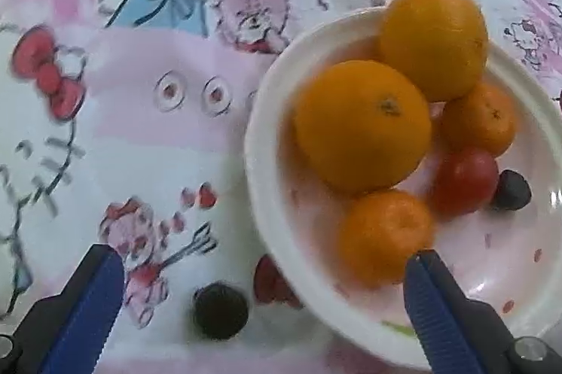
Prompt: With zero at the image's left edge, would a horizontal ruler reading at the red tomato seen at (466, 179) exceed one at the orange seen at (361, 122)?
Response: Yes

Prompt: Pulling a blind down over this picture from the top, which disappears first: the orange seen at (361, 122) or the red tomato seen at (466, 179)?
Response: The orange

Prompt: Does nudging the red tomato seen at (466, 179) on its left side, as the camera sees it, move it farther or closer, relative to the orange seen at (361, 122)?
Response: Farther

